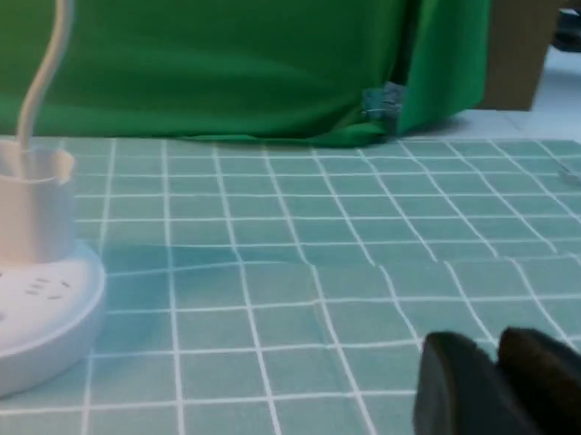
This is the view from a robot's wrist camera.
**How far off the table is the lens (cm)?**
26.2 cm.

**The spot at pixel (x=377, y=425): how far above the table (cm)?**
0.0 cm.

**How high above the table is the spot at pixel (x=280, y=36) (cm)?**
10.1 cm.

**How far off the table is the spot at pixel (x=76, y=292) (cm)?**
2.9 cm.

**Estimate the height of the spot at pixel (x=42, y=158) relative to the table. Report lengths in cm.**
8.5 cm.

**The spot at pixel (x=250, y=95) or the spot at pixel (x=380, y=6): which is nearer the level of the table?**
The spot at pixel (x=250, y=95).

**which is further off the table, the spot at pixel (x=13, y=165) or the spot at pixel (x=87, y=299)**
The spot at pixel (x=13, y=165).

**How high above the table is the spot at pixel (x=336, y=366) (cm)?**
0.0 cm.

